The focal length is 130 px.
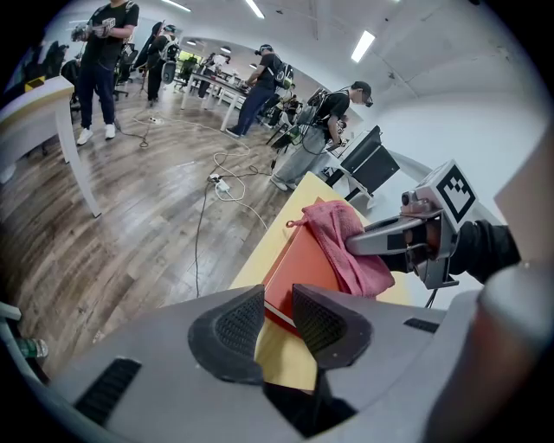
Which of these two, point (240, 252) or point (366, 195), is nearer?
point (240, 252)

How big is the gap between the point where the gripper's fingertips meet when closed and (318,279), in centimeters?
5.5

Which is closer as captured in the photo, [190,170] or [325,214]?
[325,214]

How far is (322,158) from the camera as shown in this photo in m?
1.453

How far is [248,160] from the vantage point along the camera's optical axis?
1768mm

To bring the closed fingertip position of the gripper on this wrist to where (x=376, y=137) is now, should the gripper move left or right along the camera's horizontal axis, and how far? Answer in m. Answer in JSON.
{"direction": "right", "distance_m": 0.854}

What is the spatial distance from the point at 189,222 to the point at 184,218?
47 mm

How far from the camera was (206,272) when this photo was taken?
0.711 meters

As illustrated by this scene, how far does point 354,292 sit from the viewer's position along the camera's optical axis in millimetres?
128

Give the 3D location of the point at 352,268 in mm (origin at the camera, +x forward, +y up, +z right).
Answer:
(141, -61, 93)

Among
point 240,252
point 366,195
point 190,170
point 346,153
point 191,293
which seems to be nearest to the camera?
point 191,293

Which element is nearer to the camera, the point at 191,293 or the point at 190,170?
the point at 191,293

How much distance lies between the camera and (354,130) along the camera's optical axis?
336.5 centimetres

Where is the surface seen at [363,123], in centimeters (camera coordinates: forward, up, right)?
(304.1, 293.9, 267.1)

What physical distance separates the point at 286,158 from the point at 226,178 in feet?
6.131

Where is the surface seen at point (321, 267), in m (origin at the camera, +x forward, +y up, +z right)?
(0.152, -0.061, 0.055)

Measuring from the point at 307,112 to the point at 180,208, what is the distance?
1396 mm

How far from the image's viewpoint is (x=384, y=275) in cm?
13.1

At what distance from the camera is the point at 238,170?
149.3cm

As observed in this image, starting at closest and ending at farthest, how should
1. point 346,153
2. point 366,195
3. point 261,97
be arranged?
1. point 366,195
2. point 261,97
3. point 346,153

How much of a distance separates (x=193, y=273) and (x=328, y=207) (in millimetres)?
821

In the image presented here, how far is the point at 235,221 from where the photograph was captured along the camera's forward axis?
1054 millimetres

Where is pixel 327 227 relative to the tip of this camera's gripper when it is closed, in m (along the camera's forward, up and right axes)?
(0.057, 0.041, 0.059)

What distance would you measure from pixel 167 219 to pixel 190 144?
1.101 meters

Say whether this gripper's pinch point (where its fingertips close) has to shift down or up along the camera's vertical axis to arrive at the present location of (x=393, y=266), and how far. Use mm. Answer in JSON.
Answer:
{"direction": "down", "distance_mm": 21}

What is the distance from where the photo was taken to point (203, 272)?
70.0cm

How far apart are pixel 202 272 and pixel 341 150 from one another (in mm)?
4026
